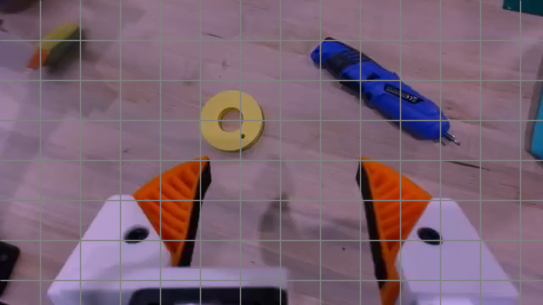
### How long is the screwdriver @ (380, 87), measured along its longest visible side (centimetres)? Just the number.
23

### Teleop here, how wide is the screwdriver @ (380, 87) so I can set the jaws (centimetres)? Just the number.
5

